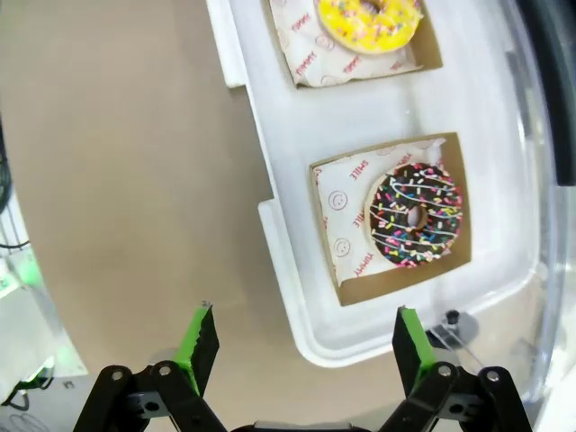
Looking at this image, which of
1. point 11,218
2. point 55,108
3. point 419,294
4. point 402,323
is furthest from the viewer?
point 11,218

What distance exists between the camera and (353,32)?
238 millimetres

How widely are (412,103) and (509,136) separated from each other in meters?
0.135

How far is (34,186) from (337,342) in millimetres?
351

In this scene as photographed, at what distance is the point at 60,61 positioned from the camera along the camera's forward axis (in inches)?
9.42

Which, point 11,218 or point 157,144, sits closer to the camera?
point 157,144

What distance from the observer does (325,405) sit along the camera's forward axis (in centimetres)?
35.4

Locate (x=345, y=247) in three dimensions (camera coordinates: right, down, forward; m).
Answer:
(0.052, 0.022, 0.300)

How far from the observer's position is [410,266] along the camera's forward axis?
11.26 inches

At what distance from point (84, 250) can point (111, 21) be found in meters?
0.228

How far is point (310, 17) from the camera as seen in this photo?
0.251 meters

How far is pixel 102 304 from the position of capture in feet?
0.968

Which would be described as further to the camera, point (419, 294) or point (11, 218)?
point (11, 218)

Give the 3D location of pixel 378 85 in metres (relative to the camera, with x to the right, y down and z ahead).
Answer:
(0.081, -0.125, 0.271)

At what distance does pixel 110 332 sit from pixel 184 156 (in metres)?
0.205

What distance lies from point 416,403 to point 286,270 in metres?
0.209

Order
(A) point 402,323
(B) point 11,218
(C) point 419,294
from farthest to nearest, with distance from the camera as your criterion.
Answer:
(B) point 11,218 > (C) point 419,294 > (A) point 402,323

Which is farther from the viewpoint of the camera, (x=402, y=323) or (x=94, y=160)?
(x=94, y=160)

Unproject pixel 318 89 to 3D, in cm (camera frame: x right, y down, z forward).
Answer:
(2.5, -11.5, 26.5)

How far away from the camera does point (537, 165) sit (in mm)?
282

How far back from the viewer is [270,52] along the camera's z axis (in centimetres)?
25.4

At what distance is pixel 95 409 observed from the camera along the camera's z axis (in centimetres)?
7.1

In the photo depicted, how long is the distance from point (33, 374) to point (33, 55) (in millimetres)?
454
